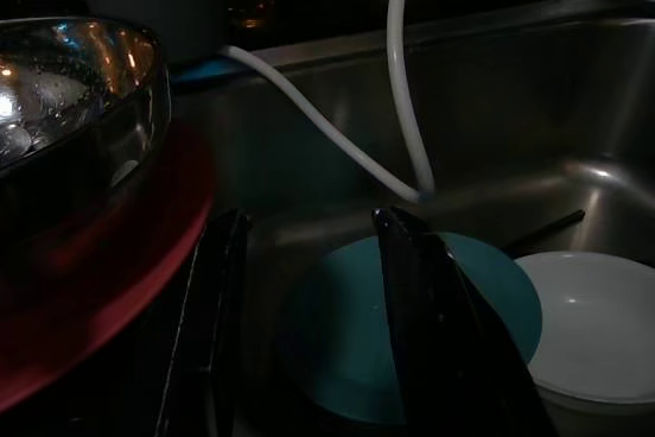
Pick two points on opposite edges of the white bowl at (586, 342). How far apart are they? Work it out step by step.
Real size: about 12.6 cm
Opposite edges: (586, 253), (586, 411)
Size in the image = 411 - 253 = 158 px
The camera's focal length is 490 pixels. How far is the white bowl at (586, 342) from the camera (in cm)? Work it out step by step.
Distance = focal length * real size / size in the image = 490 * 12.6 / 158 = 39.1 cm
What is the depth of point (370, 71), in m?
0.44
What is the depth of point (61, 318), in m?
0.15
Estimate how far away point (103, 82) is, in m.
0.20
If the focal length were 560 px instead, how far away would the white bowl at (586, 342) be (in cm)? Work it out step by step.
Distance = focal length * real size / size in the image = 560 * 12.6 / 158 = 44.7 cm
